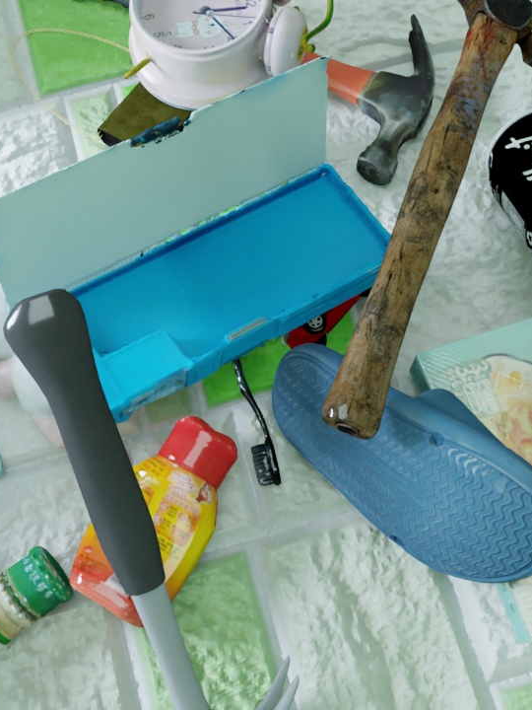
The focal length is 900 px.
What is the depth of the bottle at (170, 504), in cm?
58.9
